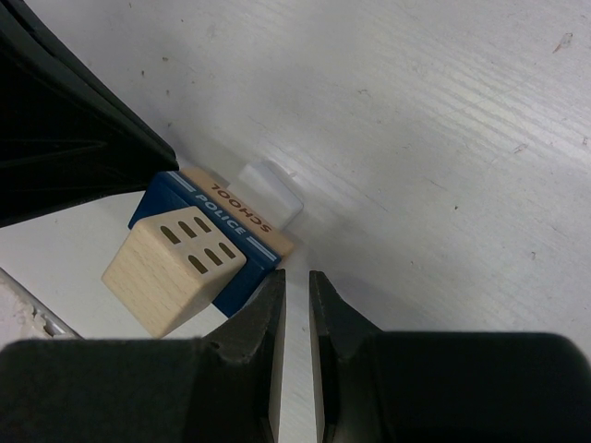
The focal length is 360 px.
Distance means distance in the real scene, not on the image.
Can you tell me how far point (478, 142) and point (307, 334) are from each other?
0.116m

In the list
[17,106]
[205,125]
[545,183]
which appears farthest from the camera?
[205,125]

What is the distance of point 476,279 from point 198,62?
0.159m

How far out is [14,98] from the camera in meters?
0.111

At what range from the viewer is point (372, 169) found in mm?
155

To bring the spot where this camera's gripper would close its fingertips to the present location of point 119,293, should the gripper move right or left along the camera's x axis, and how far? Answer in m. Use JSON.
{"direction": "left", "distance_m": 0.057}

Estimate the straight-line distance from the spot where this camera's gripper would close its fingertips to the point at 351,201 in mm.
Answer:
39

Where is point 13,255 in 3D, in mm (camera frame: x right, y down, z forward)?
(-197, 19, 244)

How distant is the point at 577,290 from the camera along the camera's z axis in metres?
0.138

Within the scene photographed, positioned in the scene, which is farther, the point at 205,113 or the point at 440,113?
the point at 205,113

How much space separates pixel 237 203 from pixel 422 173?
7.8cm

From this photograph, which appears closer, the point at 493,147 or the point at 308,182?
the point at 493,147

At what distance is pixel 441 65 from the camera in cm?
13.8

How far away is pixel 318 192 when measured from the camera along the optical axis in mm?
165

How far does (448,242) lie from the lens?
150 mm

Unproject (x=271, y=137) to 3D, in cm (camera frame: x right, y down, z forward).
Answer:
(-1.4, -4.1, 16.7)

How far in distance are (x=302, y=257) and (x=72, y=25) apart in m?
0.171

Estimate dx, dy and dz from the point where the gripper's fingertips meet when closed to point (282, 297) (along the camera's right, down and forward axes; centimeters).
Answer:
(-0.5, 0.5, -3.1)

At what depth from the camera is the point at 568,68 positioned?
0.412 feet

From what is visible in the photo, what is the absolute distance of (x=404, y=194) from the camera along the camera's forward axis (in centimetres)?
15.2

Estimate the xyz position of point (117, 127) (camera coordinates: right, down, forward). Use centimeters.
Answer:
(-7.0, -3.7, 13.6)

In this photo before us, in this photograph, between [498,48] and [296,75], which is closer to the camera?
[498,48]

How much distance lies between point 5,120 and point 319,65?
0.374 ft

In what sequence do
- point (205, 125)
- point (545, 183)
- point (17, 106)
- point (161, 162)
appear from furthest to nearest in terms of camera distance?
1. point (205, 125)
2. point (161, 162)
3. point (545, 183)
4. point (17, 106)

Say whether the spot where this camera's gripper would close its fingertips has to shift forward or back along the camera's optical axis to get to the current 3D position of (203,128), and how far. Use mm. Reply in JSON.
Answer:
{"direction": "forward", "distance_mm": 28}

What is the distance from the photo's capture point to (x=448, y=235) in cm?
15.0

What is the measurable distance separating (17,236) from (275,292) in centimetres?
22.1
